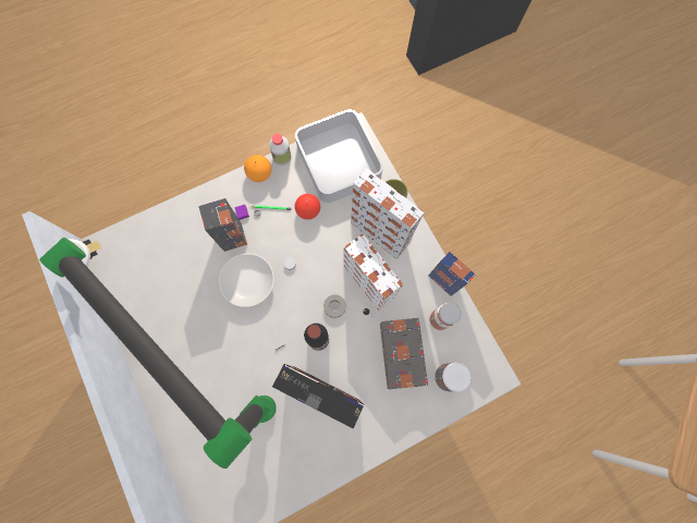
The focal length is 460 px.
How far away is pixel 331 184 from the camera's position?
1.405 metres

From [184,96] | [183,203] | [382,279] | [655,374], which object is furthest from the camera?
[184,96]

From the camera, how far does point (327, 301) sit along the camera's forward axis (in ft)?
4.266

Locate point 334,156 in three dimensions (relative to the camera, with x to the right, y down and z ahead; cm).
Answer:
(-4.2, -32.5, 142.8)

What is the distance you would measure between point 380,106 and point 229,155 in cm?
73.9

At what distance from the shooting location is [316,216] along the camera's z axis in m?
1.350

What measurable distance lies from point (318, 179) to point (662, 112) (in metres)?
1.822

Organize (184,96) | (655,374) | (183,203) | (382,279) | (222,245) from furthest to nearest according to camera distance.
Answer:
1. (184,96)
2. (655,374)
3. (183,203)
4. (222,245)
5. (382,279)

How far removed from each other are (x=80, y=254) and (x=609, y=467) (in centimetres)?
196.0

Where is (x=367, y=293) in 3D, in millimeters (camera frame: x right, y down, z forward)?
(53, 89, 1281)

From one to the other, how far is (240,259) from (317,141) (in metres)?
0.443

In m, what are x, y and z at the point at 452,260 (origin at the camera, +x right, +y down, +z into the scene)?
(0.264, -0.001, 1.173)

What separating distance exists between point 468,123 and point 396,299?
120.1cm

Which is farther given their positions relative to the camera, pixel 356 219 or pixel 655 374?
pixel 655 374

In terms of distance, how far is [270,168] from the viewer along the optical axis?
1.368 meters

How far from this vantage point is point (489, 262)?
1996mm

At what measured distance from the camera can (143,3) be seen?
7.524ft

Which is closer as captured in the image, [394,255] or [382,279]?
[382,279]

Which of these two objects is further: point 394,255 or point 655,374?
point 655,374

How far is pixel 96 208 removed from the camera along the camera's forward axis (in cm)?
202.5

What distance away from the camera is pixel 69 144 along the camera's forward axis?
6.885ft

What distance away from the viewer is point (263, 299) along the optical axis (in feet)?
4.220

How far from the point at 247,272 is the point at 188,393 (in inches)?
23.86
